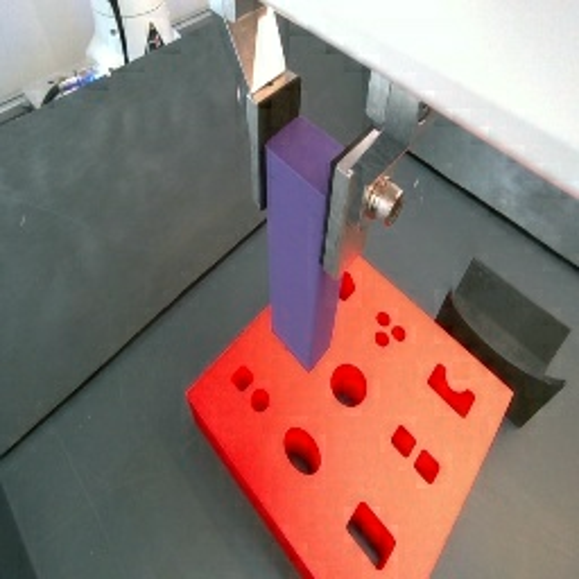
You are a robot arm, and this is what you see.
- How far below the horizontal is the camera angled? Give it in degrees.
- ~51 deg
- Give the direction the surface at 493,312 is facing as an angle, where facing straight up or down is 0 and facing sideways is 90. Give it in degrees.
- ~55 deg
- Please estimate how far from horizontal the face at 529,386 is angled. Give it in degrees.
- ~89 deg
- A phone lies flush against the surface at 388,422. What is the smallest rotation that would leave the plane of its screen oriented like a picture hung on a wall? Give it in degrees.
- ~90 deg
